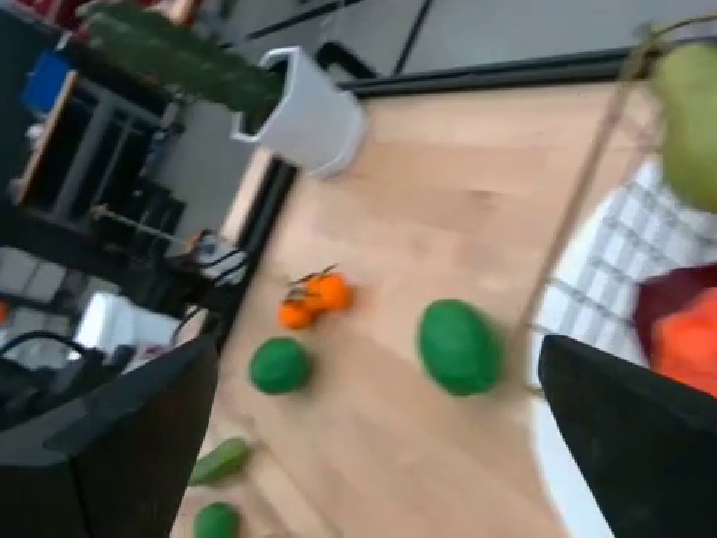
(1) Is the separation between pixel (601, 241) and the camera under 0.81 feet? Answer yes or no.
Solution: No
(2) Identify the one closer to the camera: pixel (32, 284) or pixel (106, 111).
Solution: Pixel (32, 284) is nearer the lens.
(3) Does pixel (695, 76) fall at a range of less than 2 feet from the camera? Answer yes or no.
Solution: Yes
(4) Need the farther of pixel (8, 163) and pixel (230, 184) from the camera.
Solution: Pixel (8, 163), by depth.
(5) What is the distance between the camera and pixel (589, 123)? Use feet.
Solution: Approximately 1.4 feet.
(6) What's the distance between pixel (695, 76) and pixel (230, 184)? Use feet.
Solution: I get 9.8 feet.
